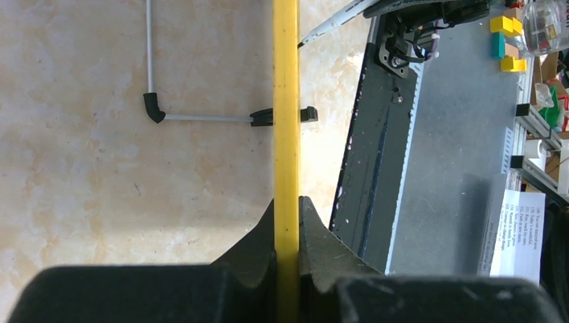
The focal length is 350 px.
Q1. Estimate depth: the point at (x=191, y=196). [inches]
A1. Around 12.5 inches.

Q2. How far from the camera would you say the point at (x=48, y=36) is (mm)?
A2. Looks like 251 millimetres.

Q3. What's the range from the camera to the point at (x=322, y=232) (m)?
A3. I'd estimate 0.103 metres.

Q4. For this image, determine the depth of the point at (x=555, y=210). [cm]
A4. Looks like 100.5 centimetres.

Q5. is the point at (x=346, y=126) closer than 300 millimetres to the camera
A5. no

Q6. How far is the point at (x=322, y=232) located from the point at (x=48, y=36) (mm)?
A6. roughly 260 millimetres

